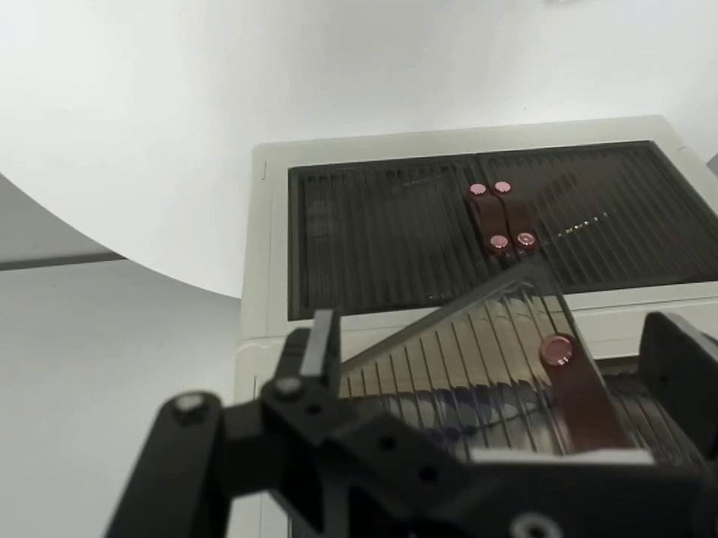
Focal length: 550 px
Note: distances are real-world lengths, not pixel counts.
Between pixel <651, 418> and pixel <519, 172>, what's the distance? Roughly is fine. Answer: 28 cm
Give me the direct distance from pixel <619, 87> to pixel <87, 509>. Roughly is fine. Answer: 76 cm
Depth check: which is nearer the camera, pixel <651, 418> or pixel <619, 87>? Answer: pixel <651, 418>
